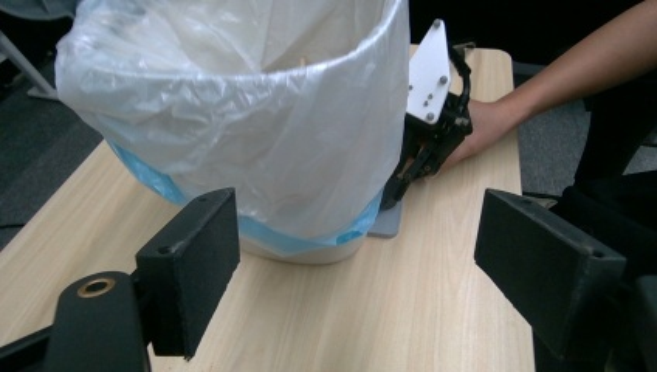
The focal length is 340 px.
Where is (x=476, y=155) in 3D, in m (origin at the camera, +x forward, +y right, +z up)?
(0.433, 0.191, 0.039)

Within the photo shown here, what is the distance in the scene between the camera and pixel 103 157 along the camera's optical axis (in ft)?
1.65

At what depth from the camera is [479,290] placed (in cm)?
33.1

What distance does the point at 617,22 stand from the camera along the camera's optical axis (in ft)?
1.27

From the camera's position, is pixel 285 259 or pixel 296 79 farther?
pixel 285 259

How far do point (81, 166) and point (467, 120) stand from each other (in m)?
0.53

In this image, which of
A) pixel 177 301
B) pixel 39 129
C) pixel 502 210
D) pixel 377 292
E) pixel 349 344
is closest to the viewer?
pixel 177 301

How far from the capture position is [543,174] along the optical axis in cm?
120.1

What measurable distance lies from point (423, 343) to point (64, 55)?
1.139ft

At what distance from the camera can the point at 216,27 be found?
31.7 cm

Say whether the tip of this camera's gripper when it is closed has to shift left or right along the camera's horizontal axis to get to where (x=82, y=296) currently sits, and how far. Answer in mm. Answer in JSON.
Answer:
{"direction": "left", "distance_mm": 54}

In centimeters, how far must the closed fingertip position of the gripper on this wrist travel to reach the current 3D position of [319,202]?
11.7

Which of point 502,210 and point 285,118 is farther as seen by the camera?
point 285,118

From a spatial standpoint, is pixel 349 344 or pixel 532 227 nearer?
pixel 532 227

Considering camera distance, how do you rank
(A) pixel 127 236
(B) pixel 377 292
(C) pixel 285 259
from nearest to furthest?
(B) pixel 377 292
(C) pixel 285 259
(A) pixel 127 236

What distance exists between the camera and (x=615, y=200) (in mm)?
423

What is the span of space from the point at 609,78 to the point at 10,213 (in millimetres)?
1857

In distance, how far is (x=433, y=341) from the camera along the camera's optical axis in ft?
1.01

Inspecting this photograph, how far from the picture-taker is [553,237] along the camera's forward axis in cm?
7.3

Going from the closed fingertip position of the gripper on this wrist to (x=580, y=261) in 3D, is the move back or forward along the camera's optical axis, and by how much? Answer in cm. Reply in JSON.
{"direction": "back", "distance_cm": 4.8}

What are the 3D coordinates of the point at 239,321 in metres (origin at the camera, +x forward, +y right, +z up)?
(0.335, -0.089, -0.135)

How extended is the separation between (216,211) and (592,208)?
502 millimetres

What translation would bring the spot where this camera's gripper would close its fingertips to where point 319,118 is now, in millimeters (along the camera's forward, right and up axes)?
(64, -14, 43)

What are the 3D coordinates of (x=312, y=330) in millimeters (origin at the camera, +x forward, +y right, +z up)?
(324, -16, -139)

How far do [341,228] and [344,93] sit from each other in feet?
0.40

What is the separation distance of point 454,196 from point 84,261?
446mm

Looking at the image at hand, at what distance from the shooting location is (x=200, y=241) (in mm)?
76
